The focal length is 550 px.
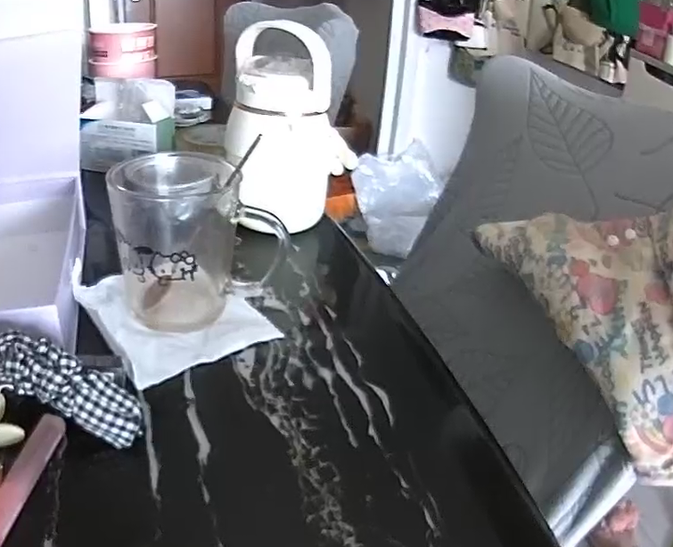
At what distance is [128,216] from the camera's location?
1.036ft

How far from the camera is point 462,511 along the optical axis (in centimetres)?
27.9

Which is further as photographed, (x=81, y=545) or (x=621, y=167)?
(x=621, y=167)

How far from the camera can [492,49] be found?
6.598 feet

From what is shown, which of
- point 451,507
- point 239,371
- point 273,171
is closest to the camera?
point 451,507

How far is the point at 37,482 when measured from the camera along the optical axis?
242 millimetres

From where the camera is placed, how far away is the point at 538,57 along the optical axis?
2.166 metres

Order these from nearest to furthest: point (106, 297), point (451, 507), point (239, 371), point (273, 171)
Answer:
point (451, 507)
point (239, 371)
point (106, 297)
point (273, 171)

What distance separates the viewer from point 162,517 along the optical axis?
0.241 metres

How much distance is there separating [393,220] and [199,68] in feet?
8.065

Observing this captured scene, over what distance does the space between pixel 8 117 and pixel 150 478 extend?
16.00 inches

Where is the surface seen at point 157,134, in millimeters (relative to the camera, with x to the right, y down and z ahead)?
(-190, -161, 581)

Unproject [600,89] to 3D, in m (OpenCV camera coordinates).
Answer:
(1.068, -0.759, 1.918)

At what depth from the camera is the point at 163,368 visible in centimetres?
33.3

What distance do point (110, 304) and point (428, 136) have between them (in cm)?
205.7

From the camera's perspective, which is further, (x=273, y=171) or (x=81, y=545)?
(x=273, y=171)

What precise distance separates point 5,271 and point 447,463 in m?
0.377

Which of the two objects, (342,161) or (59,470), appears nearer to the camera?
(59,470)

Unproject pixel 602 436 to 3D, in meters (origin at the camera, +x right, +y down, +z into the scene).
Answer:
(0.229, 0.118, 0.408)

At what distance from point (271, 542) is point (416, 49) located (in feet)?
6.761

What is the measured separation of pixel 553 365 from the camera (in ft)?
1.563

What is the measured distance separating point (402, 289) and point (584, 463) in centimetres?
33.5

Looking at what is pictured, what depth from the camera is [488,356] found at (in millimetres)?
542
